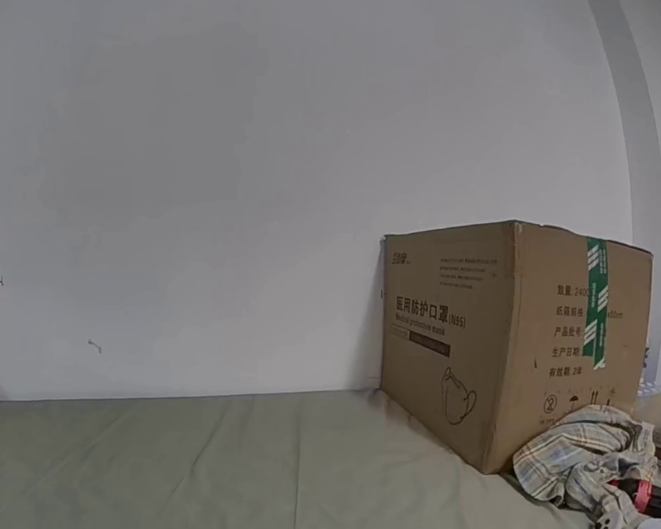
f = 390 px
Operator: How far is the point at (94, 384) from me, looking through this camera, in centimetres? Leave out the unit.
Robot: 100.7
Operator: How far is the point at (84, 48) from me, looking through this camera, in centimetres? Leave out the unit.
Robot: 100.4
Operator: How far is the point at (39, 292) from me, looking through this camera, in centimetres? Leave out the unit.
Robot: 96.5
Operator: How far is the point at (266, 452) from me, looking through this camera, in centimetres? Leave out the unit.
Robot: 74.1
